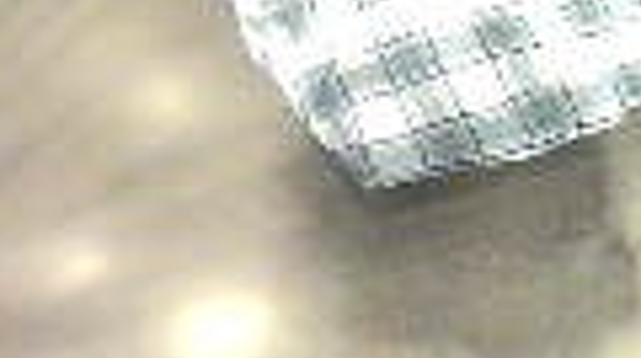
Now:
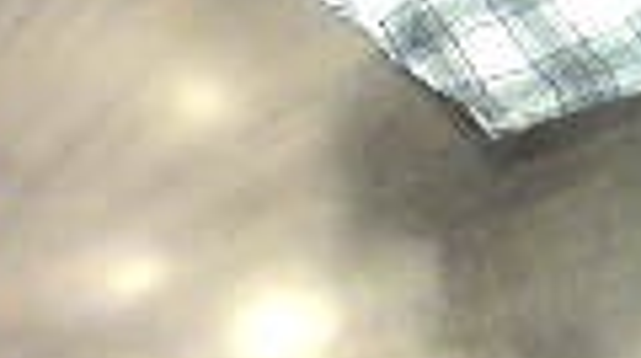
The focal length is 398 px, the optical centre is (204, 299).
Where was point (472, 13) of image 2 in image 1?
[371, 81]
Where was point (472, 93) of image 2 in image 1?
[354, 154]
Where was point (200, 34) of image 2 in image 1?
[150, 68]
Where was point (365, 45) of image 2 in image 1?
[280, 99]
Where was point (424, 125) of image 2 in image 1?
[322, 172]
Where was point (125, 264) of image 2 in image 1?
[65, 261]
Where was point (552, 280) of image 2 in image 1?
[409, 312]
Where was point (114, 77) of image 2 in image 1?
[73, 92]
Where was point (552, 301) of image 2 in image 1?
[408, 329]
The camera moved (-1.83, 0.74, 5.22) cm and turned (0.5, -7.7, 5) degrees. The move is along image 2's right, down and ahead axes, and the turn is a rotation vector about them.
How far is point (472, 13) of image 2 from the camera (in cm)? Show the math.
Match in image 1: (371, 81)
Lens distortion: too large to triangulate
Depth by eye ≈ 16.0 cm
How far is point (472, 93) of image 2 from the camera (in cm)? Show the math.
Match in image 1: (354, 154)
Lens distortion: too large to triangulate
Depth by eye ≈ 17.2 cm
